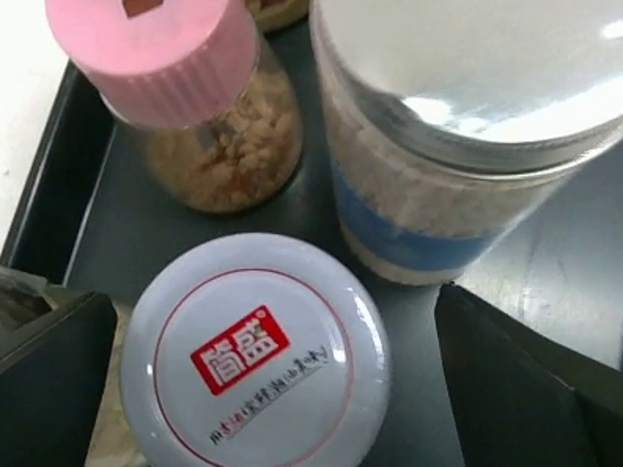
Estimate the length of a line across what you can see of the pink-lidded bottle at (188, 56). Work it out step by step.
Real size: about 4.4 cm
Edge pixels: (102, 98), (253, 25)
Size in the image = sqrt((253 - 102)^2 + (98 - 25)^2) = 168 px
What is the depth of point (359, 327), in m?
0.137
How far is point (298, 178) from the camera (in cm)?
24.4
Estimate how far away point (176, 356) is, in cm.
13.5
